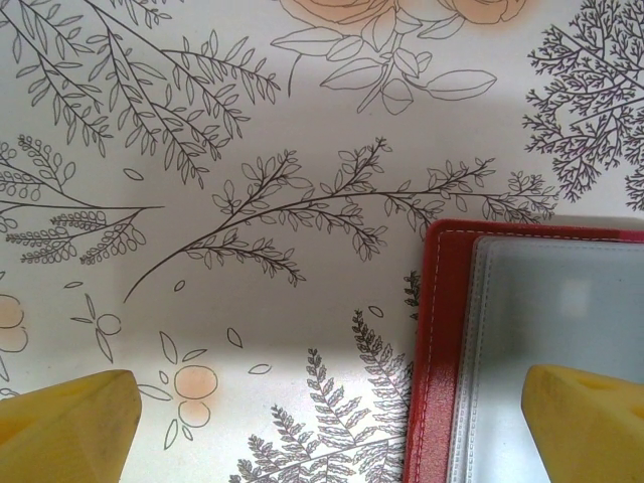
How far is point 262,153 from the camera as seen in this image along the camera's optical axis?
0.111m

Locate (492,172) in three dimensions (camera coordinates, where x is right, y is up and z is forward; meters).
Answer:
(0.049, 0.021, 0.115)

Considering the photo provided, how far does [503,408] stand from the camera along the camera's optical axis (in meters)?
0.124

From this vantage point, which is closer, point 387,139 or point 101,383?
point 101,383

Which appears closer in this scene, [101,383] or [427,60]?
[101,383]

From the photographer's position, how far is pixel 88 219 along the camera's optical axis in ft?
0.362

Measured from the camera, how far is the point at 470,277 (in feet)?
0.386

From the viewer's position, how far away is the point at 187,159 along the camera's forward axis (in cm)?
11.0

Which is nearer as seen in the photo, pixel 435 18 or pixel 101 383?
pixel 101 383

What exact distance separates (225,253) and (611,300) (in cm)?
11.9

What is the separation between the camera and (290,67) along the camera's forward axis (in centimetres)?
10.9

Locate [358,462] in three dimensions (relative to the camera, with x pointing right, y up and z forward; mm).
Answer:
(11, -70, 123)

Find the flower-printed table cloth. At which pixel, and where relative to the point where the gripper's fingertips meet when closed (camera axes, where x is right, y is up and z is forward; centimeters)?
(252, 151), offset (-2.3, 6.0, 1.7)

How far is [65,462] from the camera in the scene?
0.069 metres

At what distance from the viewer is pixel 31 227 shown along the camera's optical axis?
110 mm

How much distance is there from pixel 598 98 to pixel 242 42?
105mm

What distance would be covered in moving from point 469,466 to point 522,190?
8.9 cm

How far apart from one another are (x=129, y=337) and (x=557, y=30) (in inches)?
6.04
